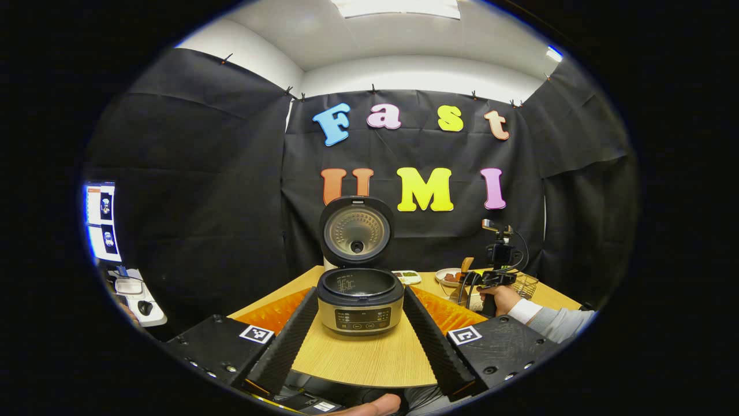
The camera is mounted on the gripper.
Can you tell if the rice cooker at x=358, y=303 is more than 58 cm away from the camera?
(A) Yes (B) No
B
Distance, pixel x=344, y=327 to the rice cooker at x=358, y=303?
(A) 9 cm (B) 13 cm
A
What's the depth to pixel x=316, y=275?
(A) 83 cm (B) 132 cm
A
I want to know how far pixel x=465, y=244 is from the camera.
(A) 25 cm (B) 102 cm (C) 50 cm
B
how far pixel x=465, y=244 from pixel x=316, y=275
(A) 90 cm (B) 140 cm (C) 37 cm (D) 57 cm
A
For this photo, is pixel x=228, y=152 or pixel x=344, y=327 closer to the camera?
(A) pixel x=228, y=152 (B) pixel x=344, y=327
B
